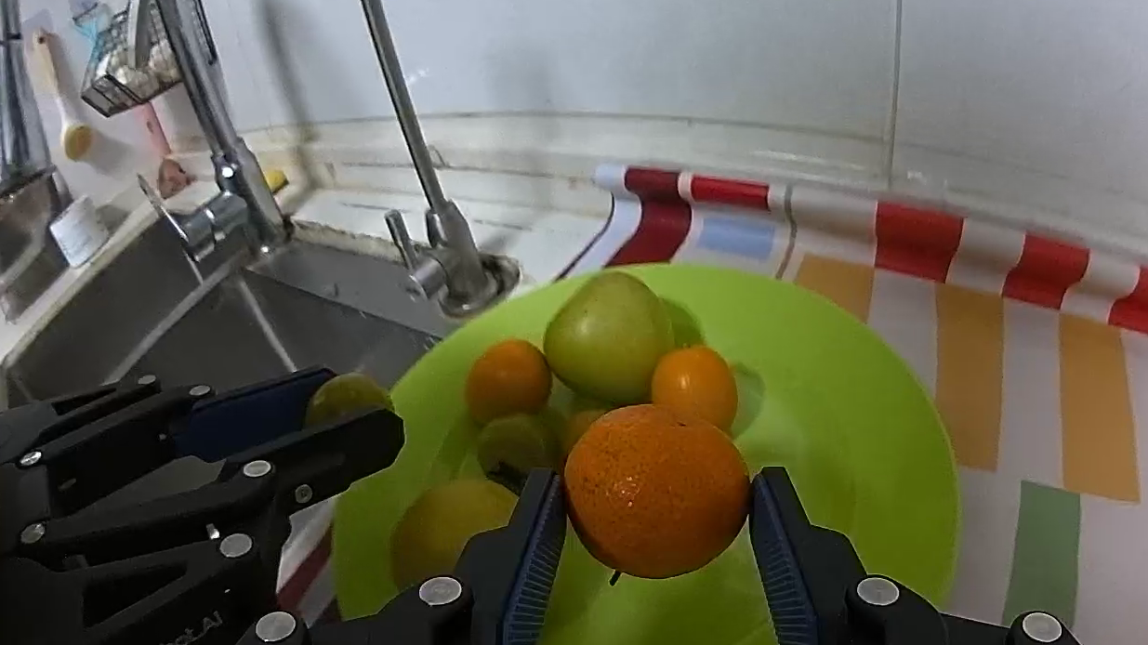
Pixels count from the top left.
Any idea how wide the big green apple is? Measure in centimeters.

4.2

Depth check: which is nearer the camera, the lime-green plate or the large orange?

large orange

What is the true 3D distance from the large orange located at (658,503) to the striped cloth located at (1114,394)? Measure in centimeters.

22.5

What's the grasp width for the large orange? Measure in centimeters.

3.8

